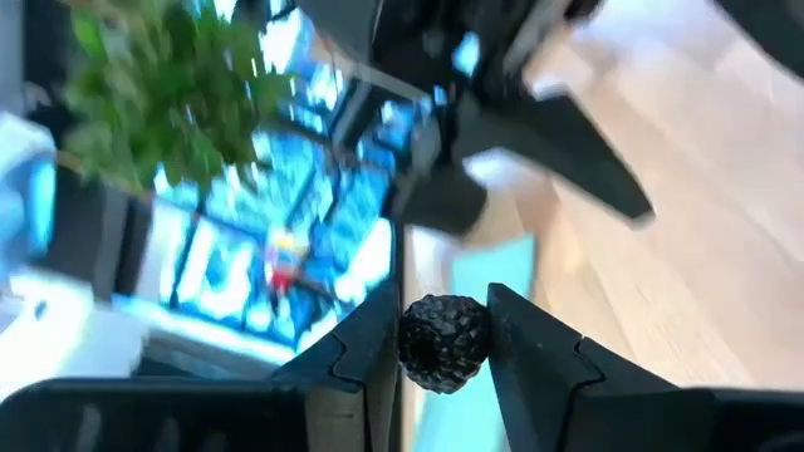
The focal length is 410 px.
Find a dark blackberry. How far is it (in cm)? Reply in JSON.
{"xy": [445, 324], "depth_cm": 9.4}
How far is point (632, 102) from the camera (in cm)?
33.9
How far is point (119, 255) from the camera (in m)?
3.705
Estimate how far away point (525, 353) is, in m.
0.074
